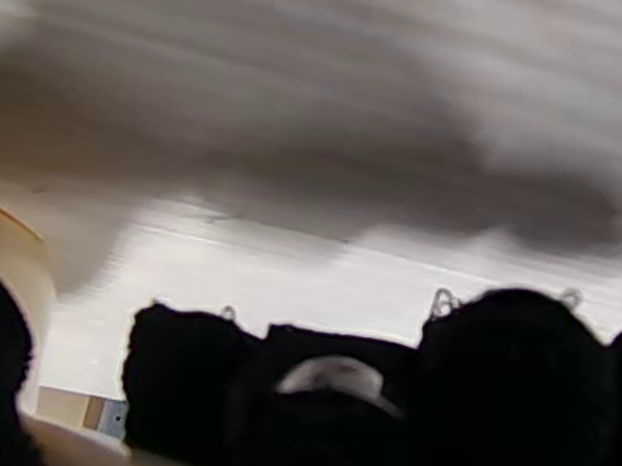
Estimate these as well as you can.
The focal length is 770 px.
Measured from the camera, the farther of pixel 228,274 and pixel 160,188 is pixel 228,274.
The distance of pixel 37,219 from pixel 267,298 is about 5 cm.
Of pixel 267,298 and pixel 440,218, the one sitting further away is pixel 267,298.
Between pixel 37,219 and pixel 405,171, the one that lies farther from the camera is pixel 37,219.
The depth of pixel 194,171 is 10 cm.
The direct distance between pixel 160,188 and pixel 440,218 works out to 4 cm.
